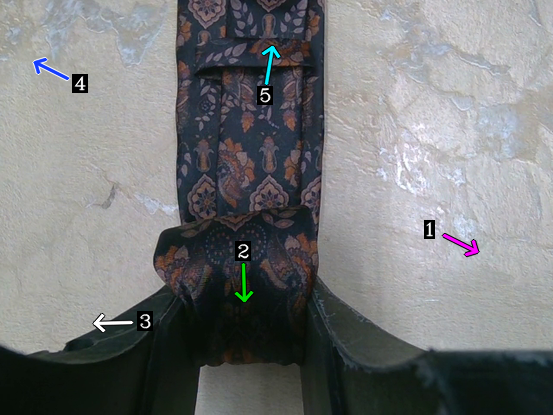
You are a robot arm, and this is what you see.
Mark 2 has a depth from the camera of 11.1 cm.
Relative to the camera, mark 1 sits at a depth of 15.2 cm.
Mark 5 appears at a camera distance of 15.2 cm.
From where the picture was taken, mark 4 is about 17.1 cm away.
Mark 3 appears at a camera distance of 15.6 cm.
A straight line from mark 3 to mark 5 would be 13.7 cm long.
